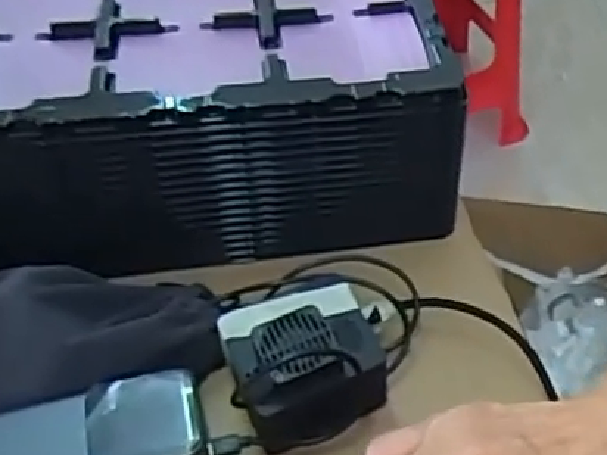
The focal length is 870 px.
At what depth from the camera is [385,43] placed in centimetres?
56.5

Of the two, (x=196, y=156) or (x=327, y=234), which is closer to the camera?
(x=196, y=156)

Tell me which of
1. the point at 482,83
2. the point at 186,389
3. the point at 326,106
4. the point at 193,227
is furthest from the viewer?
the point at 482,83

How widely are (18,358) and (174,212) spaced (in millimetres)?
132

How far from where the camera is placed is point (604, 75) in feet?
6.223

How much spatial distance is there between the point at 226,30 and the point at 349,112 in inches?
4.75

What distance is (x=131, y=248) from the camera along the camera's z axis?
58.3cm

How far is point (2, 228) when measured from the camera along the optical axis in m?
0.563

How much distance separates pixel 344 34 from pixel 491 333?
22.0 cm

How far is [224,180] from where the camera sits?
0.550 meters

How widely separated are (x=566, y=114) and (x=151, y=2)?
56.33 inches

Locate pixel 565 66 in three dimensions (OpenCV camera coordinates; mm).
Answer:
(587, -360, 1895)

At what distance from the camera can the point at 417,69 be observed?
0.530 m

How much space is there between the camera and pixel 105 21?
0.577 m

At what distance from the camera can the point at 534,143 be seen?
186.7 centimetres

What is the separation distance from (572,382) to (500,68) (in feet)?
2.911

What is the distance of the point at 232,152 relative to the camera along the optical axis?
1.751ft

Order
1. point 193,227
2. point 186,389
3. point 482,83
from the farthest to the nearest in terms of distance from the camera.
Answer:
point 482,83 > point 193,227 > point 186,389

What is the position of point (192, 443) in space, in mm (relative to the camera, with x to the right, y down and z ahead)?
(-55, 109, 460)

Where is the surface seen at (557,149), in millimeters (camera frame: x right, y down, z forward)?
(553, -169, 1850)

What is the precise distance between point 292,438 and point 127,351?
102 mm

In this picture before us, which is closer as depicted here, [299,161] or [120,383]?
[120,383]

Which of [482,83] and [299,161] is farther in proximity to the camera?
[482,83]
